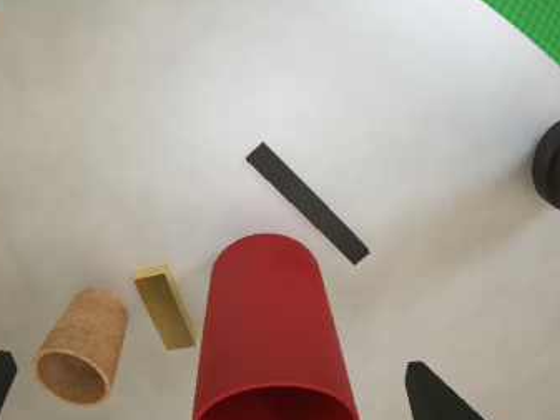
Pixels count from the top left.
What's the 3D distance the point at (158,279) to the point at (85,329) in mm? 77
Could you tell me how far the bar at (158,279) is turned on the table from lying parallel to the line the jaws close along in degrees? 79
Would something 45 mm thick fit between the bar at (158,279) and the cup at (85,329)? no
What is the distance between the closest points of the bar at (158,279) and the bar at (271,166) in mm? 118
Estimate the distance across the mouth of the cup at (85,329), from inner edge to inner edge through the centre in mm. 62
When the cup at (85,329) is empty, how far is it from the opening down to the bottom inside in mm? 89
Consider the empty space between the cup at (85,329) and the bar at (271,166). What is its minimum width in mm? 182
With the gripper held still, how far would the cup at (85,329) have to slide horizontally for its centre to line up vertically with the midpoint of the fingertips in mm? 220
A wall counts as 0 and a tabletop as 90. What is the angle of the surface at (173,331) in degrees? 90
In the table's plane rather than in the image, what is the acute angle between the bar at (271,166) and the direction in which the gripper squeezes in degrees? 47
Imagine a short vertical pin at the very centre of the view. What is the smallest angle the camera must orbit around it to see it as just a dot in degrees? 24
